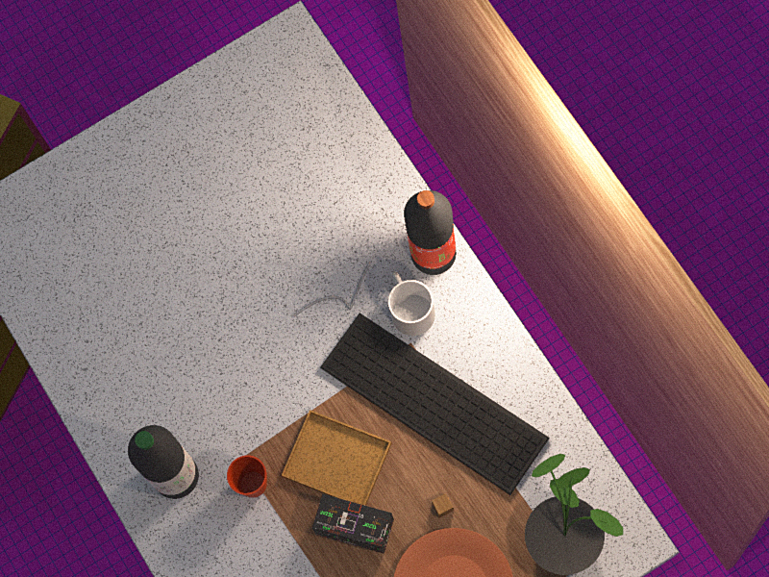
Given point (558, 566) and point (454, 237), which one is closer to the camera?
point (558, 566)

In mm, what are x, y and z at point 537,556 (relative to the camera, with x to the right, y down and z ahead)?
(270, 472, 3277)

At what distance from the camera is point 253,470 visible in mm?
3479

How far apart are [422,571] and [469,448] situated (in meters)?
0.243

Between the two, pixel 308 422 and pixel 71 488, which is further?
pixel 71 488

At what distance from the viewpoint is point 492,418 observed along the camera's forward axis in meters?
3.469

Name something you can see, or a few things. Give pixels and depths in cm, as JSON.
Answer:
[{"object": "cup", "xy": [247, 476], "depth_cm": 348.3}]

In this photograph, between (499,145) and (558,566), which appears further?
(499,145)

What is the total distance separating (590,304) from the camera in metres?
3.994

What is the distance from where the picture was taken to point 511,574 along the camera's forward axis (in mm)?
3374

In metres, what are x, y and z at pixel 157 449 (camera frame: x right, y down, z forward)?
(-0.395, 0.280, 3.230)

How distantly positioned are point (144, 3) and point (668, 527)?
74.60 inches

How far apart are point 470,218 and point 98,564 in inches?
48.42

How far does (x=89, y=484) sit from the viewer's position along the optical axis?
446.5 cm

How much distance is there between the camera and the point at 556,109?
332.5 centimetres

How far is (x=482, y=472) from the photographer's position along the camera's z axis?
344.3 centimetres

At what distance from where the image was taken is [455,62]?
386.1 cm

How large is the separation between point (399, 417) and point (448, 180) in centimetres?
126.1
